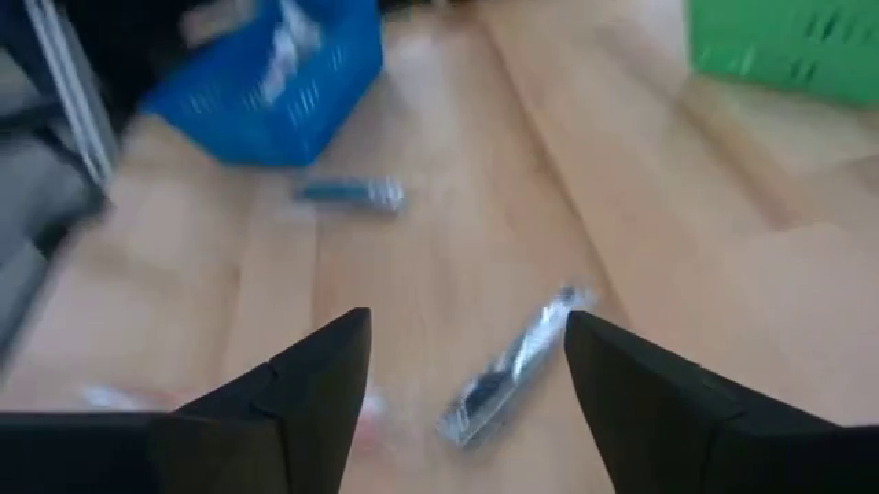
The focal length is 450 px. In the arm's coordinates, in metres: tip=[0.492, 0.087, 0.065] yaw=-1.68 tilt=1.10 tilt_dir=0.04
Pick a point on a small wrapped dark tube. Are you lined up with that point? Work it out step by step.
Small wrapped dark tube: pixel (511, 369)
Where the gripper would land if lowered vertically: (519, 426)
Gap right in the image ≈ -0.001 m
Gap up in the image ≈ 0.021 m
Image right, in the arm's axes = (cos(yaw), sin(yaw)) = (cos(-1.68), sin(-1.68)) = (-0.109, -0.994)
Image up, in the arm's axes = (-sin(yaw), cos(yaw)) = (0.994, -0.109)
Move = gap right × image right + gap up × image up = -0.001 × (-0.109, -0.994) + 0.021 × (0.994, -0.109) = (0.021, -0.001) m
Target = tip + move = (0.492, 0.087) + (0.021, -0.001) = (0.513, 0.086) m
Length of the move = √(0.021² + (-0.001)²) = 0.021 m
Lined up (within 0.02 m)? 0.021 ≥ 0.02, so no
